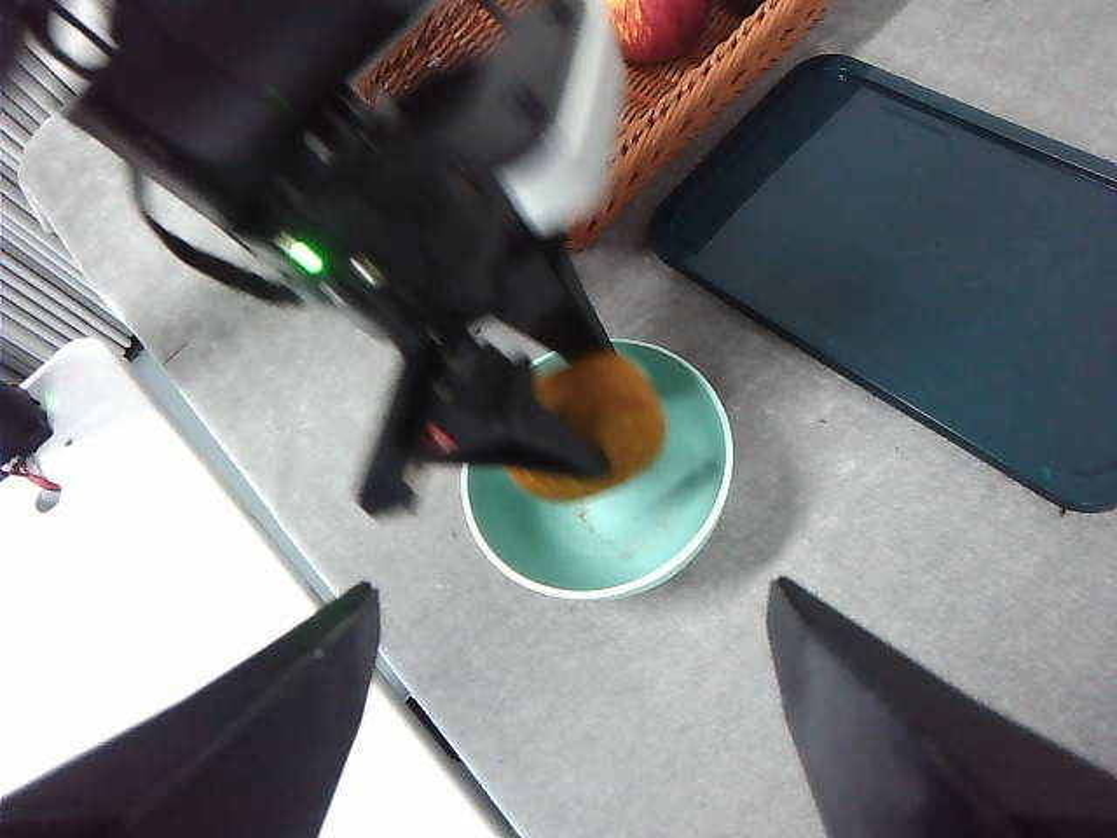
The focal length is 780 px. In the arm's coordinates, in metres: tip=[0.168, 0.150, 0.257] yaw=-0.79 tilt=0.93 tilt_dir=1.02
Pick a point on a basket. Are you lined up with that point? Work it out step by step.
Basket: pixel (676, 96)
Spot straight below the gripper: (747, 771)
Offset right in the image ≈ 0.004 m
Offset up in the image ≈ 0.307 m
Image right, in the arm's axes = (cos(yaw), sin(yaw)) = (cos(-0.79), sin(-0.79)) = (0.704, -0.710)
Image up, in the arm's axes = (-sin(yaw), cos(yaw)) = (0.710, 0.704)
Move = offset right × image right + offset up × image up = 0.004 × (0.704, -0.710) + 0.307 × (0.710, 0.704) = (0.221, 0.213) m
Goal = tip + move = (0.168, 0.150) + (0.221, 0.213) = (0.389, 0.363) m
Length of the move = √(0.221² + 0.213²) = 0.307 m
Lined up (within 0.02 m)? 0.307 ≥ 0.02, so no
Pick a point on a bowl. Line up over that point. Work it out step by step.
Bowl: pixel (606, 545)
Spot straight below the gripper: (747, 771)
Offset right in the image ≈ -0.056 m
Offset up in the image ≈ 0.099 m
Image right, in the arm's axes = (cos(yaw), sin(yaw)) = (cos(-0.79), sin(-0.79)) = (0.704, -0.710)
Image up, in the arm's axes = (-sin(yaw), cos(yaw)) = (0.710, 0.704)
Move = offset right × image right + offset up × image up = -0.056 × (0.704, -0.710) + 0.099 × (0.710, 0.704) = (0.031, 0.109) m
Goal = tip + move = (0.168, 0.150) + (0.031, 0.109) = (0.199, 0.259) m
Length of the move = √(0.031² + 0.109²) = 0.113 m
Lined up to begin with (within 0.02 m)? 0.113 ≥ 0.02, so no
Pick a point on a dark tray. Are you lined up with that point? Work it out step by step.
Dark tray: pixel (920, 240)
Spot straight below the gripper: (747, 771)
Offset right in the image ≈ 0.112 m
Offset up in the image ≈ 0.241 m
Image right, in the arm's axes = (cos(yaw), sin(yaw)) = (cos(-0.79), sin(-0.79)) = (0.704, -0.710)
Image up, in the arm's axes = (-sin(yaw), cos(yaw)) = (0.710, 0.704)
Move = offset right × image right + offset up × image up = 0.112 × (0.704, -0.710) + 0.241 × (0.710, 0.704) = (0.250, 0.090) m
Goal = tip + move = (0.168, 0.150) + (0.250, 0.090) = (0.418, 0.240) m
Length of the move = √(0.250² + 0.090²) = 0.266 m
Lined up (within 0.02 m)? 0.266 ≥ 0.02, so no
